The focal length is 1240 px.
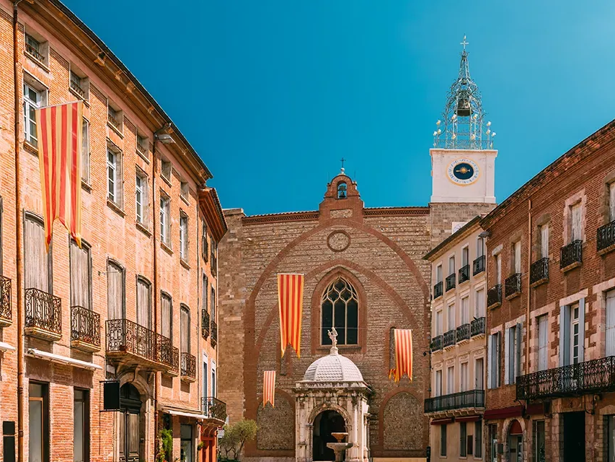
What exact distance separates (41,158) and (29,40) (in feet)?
13.6

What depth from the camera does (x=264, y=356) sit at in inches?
2600

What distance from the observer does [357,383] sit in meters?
58.7

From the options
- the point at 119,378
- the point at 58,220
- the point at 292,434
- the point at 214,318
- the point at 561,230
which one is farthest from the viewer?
the point at 292,434

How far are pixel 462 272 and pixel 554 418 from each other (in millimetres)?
15302

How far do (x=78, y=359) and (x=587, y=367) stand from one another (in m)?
12.9

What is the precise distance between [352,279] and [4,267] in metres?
47.2

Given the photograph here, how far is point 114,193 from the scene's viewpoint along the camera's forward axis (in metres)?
28.4

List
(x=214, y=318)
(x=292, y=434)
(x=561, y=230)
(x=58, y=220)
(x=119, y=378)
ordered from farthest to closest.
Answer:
1. (x=292, y=434)
2. (x=214, y=318)
3. (x=561, y=230)
4. (x=119, y=378)
5. (x=58, y=220)

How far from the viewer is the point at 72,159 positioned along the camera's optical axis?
67.7 ft

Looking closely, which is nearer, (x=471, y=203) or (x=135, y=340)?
(x=135, y=340)

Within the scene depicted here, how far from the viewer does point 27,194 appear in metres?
21.9

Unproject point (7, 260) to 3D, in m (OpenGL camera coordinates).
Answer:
(-5.00, -0.50, -20.60)

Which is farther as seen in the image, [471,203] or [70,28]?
[471,203]

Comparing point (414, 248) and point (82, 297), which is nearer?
point (82, 297)

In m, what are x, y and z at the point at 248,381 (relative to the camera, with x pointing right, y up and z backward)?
(-3.12, -7.92, -65.33)

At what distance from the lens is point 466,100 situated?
228 feet

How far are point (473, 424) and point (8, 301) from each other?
1190 inches

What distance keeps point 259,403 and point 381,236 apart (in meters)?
11.1

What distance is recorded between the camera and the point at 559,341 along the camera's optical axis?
33572 millimetres

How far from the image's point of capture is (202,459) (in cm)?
4297

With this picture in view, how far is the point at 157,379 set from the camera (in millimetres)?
31434

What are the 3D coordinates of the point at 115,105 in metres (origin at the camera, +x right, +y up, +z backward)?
(-4.41, 2.89, -28.45)
